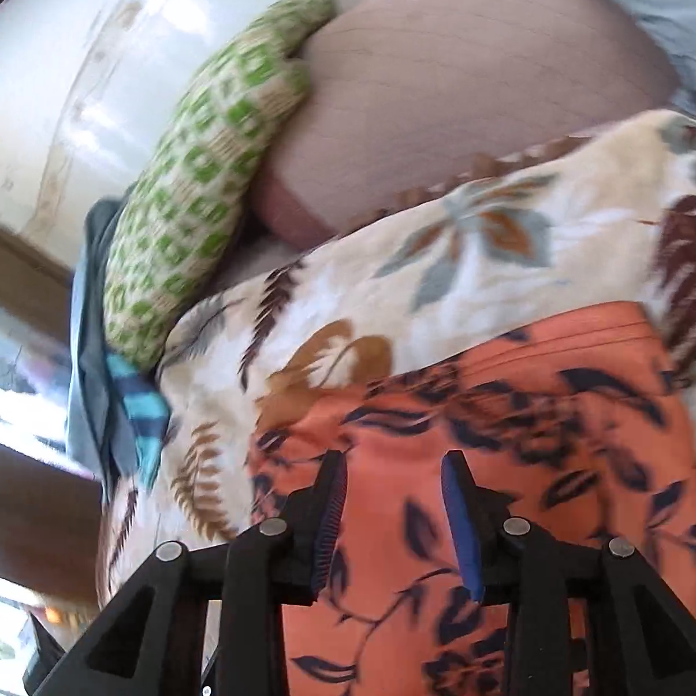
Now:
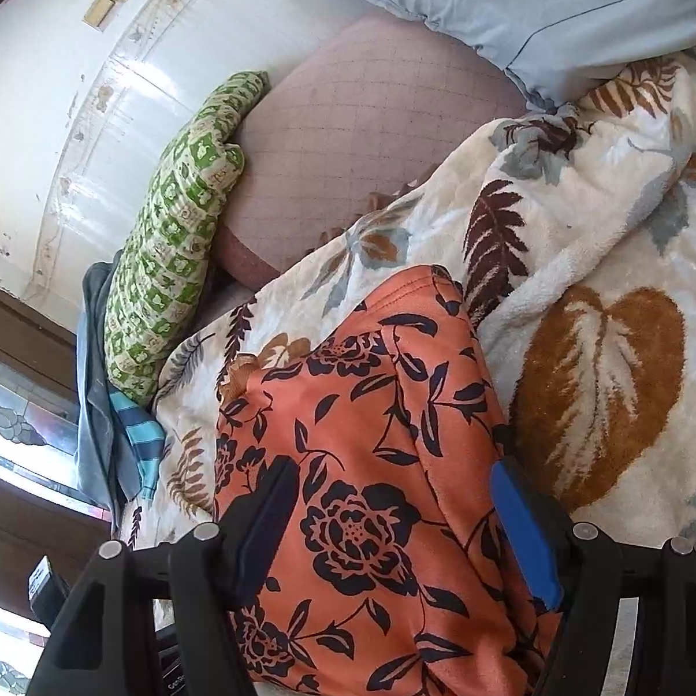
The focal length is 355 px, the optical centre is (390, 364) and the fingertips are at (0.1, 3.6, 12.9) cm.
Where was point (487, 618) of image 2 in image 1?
out of view
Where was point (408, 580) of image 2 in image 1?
out of view
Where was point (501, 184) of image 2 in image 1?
out of view
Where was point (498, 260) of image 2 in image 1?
out of view
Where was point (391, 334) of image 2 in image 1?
[594, 407]
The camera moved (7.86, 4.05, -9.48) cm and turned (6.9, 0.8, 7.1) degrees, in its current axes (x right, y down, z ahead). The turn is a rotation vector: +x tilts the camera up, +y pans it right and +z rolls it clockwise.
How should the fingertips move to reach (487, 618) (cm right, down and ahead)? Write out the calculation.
Match in image 1: out of view, so can't triangulate
Depth by eye ≈ 11.2 cm
Right of the camera ≈ 3.9 cm
Down from the camera ≈ 10.2 cm
Offset = (right, down, depth) - fingertips = (3.9, 10.2, 11.2) - (0.1, 3.6, 12.9) = (3.8, 6.6, -1.7) cm
Between the fingers? no
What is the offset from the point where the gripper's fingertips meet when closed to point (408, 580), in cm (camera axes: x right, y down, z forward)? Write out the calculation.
Match in image 1: out of view, so can't triangulate
Depth by eye ≈ 14.5 cm
Right of the camera ≈ 0.9 cm
Down from the camera ≈ 10.1 cm
Offset = (right, down, depth) - fingertips = (0.9, 10.1, 14.5) - (0.1, 3.6, 12.9) = (0.8, 6.5, 1.6) cm
Between the fingers? no
